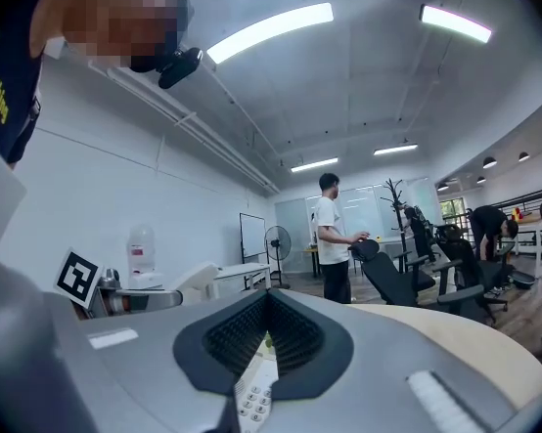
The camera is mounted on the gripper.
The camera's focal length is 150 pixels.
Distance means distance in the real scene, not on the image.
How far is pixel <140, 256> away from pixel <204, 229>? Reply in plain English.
I get 4.0 ft.
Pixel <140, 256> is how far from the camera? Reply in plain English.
Approximately 3.8 ft.
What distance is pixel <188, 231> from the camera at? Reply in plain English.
Looks like 6.7 ft.
